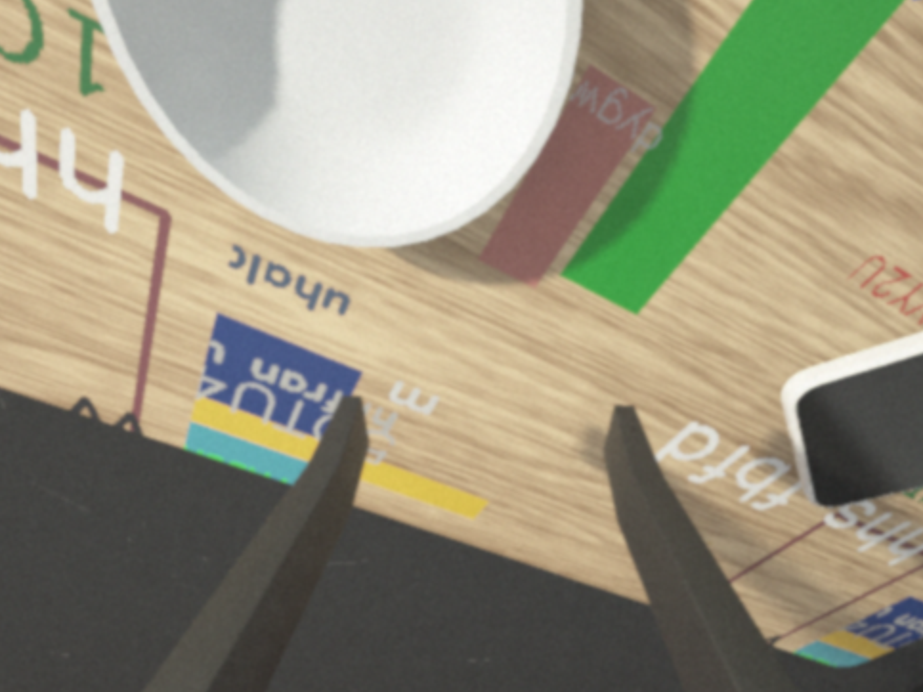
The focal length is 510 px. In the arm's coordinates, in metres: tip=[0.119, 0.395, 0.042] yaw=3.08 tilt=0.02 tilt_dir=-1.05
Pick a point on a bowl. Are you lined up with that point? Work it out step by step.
Bowl: at (339, 10)
Spot straight below the gripper: (492, 319)
Error right in the picture ≈ -0.036 m
Error up in the picture ≈ 0.082 m
Picture right, in the arm's axes = (cos(yaw), sin(yaw)) = (cos(3.08), sin(3.08)) = (-0.998, 0.062)
Picture up, in the arm's axes = (-sin(yaw), cos(yaw)) = (-0.062, -0.998)
Move = error right × picture right + error up × picture up = -0.036 × (-0.998, 0.062) + 0.082 × (-0.062, -0.998) = (0.031, -0.084) m
Goal = tip + move = (0.119, 0.395) + (0.031, -0.084) = (0.150, 0.311) m
Distance to move = √(0.031² + (-0.084)²) = 0.090 m
Lined up (within 0.02 m)? 0.090 ≥ 0.02, so no
